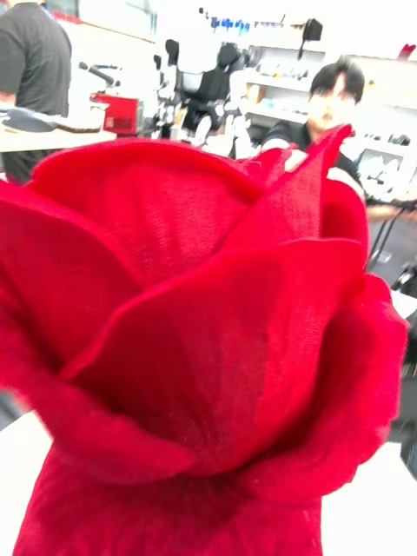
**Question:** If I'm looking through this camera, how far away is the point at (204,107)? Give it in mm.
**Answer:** 2039 mm

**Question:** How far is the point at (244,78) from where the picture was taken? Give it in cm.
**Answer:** 195.7 cm

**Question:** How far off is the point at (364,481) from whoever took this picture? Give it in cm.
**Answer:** 48.7 cm

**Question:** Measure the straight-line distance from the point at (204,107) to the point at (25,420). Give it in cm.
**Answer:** 199.7 cm

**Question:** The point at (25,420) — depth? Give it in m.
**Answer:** 0.492 m

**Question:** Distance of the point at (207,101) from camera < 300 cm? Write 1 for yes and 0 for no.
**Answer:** 1

